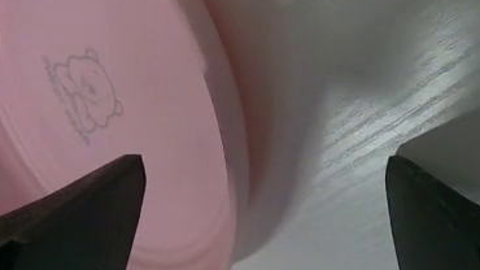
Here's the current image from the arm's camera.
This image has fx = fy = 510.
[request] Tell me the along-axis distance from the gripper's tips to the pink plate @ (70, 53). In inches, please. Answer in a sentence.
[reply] In the pointing direction, the distance still to close between the jaws and the pink plate @ (70, 53) is 2.6in.
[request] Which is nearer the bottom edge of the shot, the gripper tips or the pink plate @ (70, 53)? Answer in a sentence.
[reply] The gripper tips are closer to the bottom edge than the pink plate @ (70, 53).
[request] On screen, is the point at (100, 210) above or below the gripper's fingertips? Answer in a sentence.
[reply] The point at (100, 210) appears below the gripper's fingertips in the photo.
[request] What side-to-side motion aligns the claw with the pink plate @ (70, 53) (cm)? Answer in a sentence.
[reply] In the left-right direction, the pink plate @ (70, 53) is displaced from the claw by 8.1cm left.
